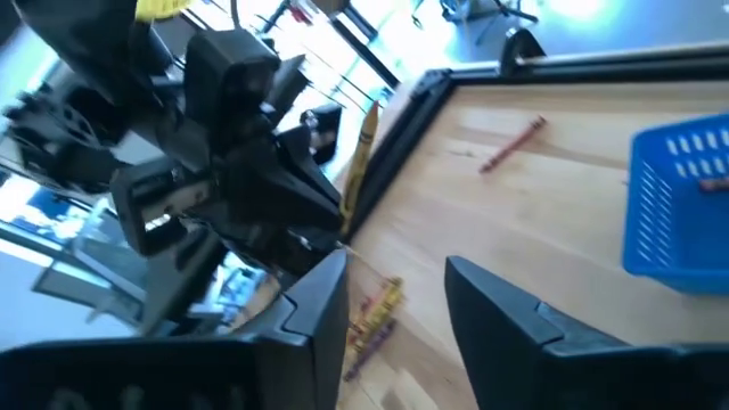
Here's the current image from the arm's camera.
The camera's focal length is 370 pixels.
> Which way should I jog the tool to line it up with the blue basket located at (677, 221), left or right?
right
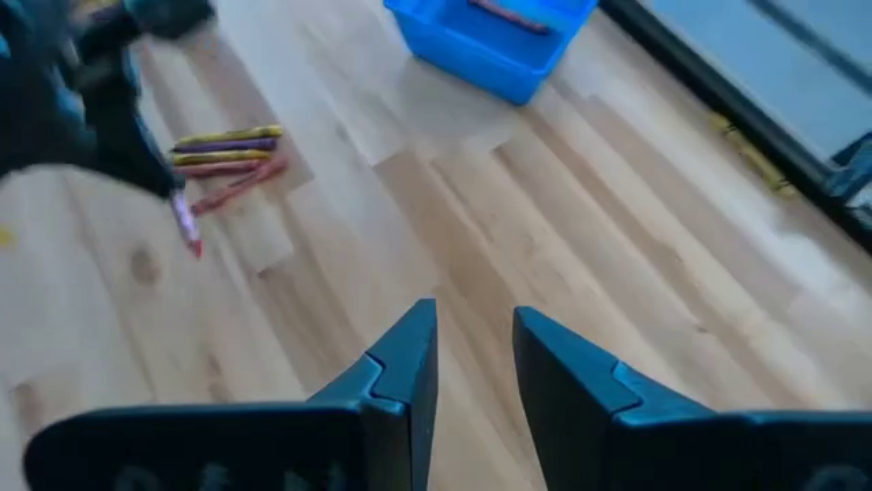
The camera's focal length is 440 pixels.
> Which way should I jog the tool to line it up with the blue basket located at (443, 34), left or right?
left
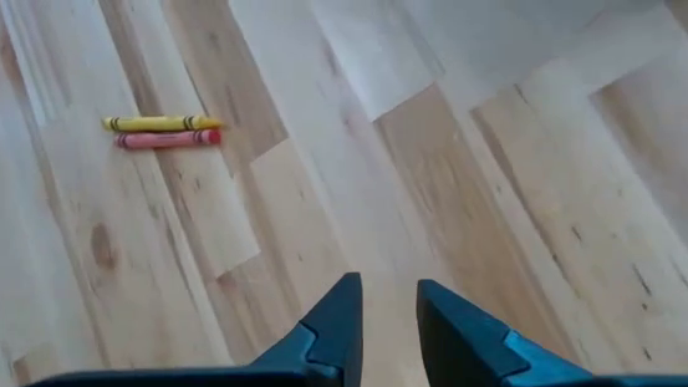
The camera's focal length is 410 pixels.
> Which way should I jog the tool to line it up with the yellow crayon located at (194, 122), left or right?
left
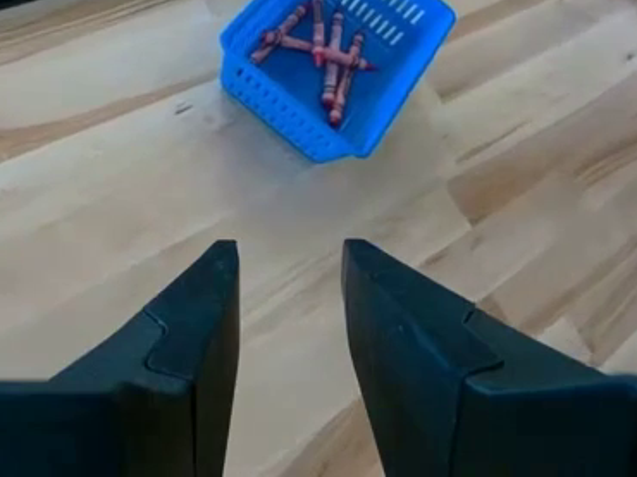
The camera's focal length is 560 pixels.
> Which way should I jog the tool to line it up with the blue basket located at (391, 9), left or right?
right
